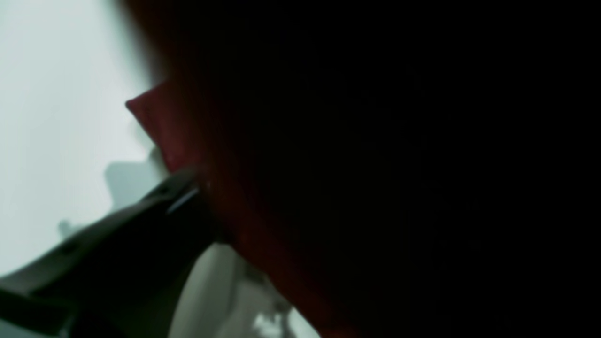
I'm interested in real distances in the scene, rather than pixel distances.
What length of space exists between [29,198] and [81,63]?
0.225ft

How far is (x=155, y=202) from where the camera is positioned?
2.56 inches

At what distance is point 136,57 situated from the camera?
0.108m

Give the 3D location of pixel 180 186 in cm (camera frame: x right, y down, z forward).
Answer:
(-3.7, 0.4, 7.6)

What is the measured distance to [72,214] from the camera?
0.120 metres

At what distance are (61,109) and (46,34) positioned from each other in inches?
1.23

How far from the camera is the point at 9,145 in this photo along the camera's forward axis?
11.2cm

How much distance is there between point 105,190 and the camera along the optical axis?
0.392 feet

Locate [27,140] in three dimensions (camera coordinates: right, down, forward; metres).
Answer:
(-0.126, -0.014, 0.113)

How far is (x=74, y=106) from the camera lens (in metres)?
0.113

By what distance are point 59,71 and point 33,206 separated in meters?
0.065

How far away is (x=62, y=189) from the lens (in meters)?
0.118

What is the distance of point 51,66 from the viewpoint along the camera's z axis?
0.109 m

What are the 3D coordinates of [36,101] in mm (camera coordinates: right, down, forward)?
(-119, -31, 111)

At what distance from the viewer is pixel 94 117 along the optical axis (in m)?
0.115

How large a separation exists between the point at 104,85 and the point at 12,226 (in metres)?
0.082
